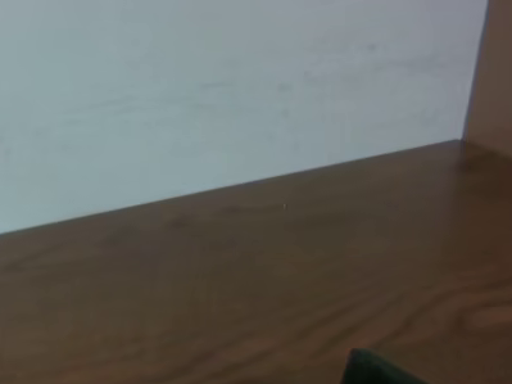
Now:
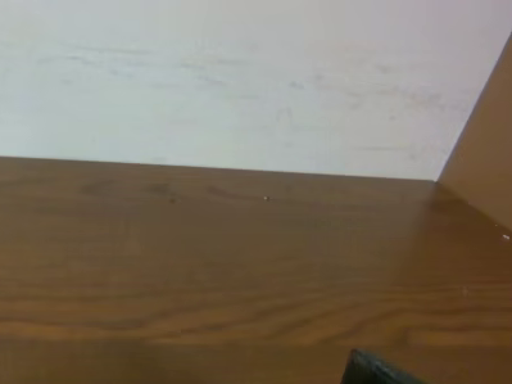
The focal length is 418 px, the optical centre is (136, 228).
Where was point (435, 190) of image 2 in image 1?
[462, 149]
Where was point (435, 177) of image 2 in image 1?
[459, 135]
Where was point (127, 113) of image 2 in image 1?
[129, 158]
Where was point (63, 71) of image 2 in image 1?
[59, 136]
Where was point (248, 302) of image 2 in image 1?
[288, 322]
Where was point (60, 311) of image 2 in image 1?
[105, 375]
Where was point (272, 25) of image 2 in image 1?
[246, 38]
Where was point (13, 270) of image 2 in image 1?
[53, 343]
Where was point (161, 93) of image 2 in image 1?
[156, 131]
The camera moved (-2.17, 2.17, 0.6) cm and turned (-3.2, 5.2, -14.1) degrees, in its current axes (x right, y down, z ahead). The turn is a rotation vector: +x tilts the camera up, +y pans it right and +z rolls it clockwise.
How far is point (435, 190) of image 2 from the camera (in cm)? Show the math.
Match in image 1: (462, 149)
Lens distortion: small
Without the rotation = (462, 149) rotated by (3.2, -5.2, 14.1) degrees = (418, 204)
Shift in x = 418 − 435 = -17 px
Pixels from centre = 418 − 136 = 282 px
Depth = (focal length × move right − pixels from centre × move ahead) ÷ shift = (418 × (-2.17) − 282 × 0.6) ÷ (-17) = (-907.06 − 169.2) ÷ (-17) = -1076.26 ÷ (-17) = 63.3 cm
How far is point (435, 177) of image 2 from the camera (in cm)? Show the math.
Match in image 1: (459, 135)
Lens distortion: too large to triangulate
Depth by eye ≈ 66.4 cm
